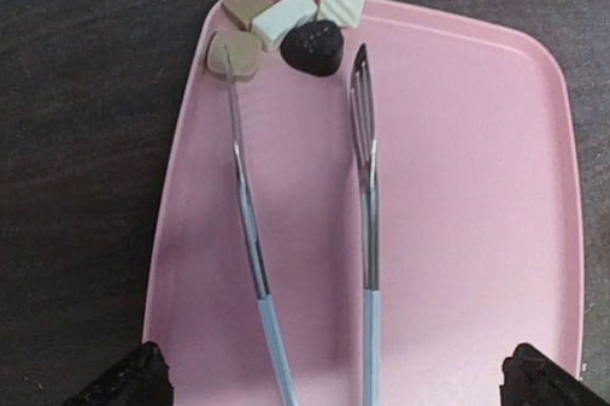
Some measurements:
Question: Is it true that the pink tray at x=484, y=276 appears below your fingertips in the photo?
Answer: No.

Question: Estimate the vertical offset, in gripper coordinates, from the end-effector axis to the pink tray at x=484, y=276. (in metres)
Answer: Move the gripper 0.047 m down.

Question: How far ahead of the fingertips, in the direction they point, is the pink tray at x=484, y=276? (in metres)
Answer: 0.091 m.

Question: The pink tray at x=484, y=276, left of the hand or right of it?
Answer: My answer: right.

